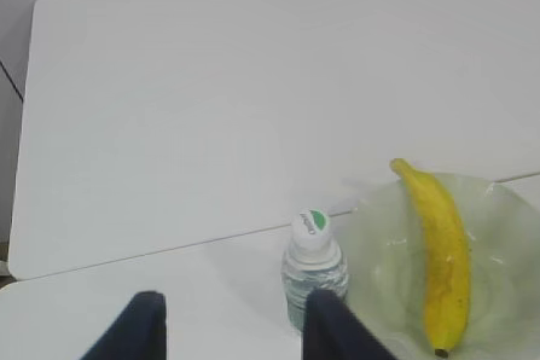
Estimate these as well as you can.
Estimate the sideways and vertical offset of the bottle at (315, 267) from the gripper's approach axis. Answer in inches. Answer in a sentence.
The gripper should go 2.9 inches to the right and 7.1 inches down.
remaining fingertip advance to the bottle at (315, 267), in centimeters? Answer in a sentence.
Depth-wise, along the approach, the bottle at (315, 267) lies in front of the fingers by 34.4 centimeters.
